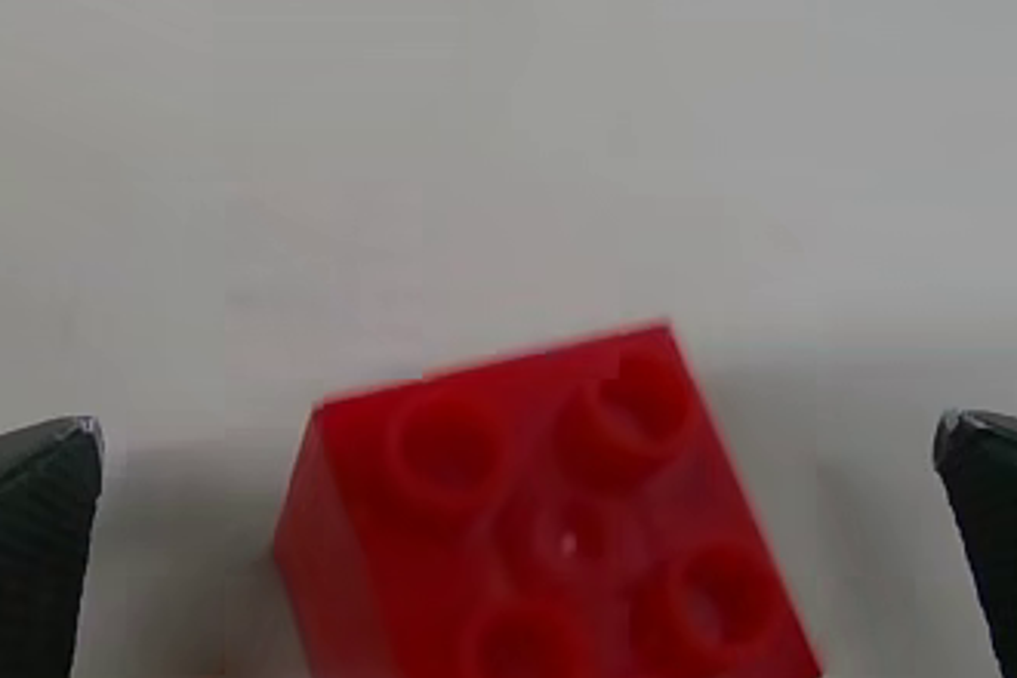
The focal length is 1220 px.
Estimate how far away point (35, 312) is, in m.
0.123
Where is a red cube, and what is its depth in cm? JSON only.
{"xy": [528, 562], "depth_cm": 9.1}
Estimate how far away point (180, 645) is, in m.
0.110
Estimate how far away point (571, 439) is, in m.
0.094
